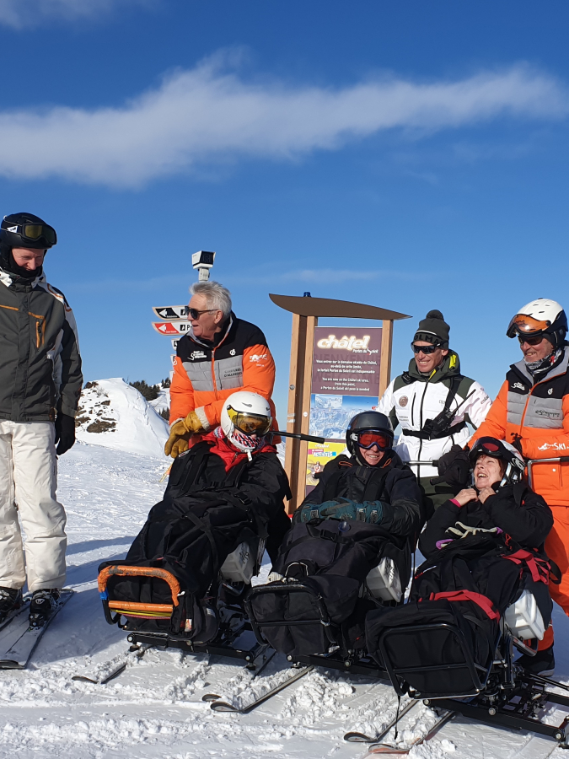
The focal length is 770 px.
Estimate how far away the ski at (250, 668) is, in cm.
400.2
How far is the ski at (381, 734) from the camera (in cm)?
337.7
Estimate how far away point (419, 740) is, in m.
3.291
